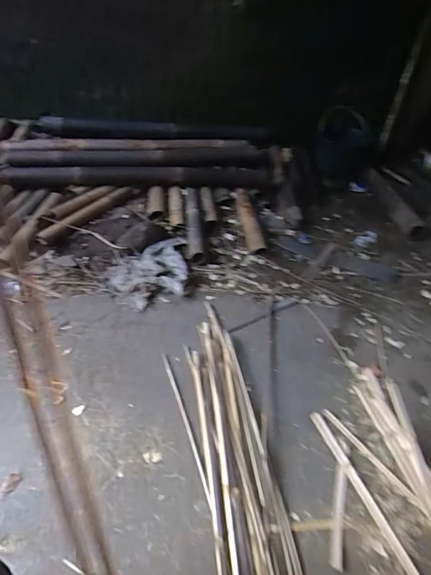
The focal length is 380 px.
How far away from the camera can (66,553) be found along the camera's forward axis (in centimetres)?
88.2

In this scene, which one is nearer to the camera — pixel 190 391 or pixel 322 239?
pixel 190 391

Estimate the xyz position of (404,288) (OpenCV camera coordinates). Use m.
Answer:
(0.733, 0.003, 1.477)

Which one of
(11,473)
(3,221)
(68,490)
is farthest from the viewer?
(3,221)

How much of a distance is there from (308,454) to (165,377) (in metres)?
0.471

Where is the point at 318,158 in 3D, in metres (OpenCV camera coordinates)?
(0.520, -0.651, 1.921)

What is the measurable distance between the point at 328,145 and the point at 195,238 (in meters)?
0.901

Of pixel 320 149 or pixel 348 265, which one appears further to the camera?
pixel 320 149

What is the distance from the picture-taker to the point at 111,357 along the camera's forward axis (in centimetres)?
124.0

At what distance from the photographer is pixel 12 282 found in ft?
4.763

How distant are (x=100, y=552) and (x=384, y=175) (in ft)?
6.576

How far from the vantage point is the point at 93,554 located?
344mm

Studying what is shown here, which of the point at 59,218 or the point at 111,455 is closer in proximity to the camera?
the point at 111,455

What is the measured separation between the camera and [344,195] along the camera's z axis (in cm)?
191.4

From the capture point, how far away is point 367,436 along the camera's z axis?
1068 mm

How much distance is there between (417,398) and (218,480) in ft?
2.155

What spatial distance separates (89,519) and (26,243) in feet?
4.813

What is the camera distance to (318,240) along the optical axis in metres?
1.662

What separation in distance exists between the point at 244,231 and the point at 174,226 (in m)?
0.306

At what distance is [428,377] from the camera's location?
3.973 ft

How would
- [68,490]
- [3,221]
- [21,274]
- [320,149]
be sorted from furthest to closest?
1. [320,149]
2. [3,221]
3. [21,274]
4. [68,490]

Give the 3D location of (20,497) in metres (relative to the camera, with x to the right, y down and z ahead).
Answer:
(-0.488, 0.526, 0.954)

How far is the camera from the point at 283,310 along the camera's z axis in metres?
1.364
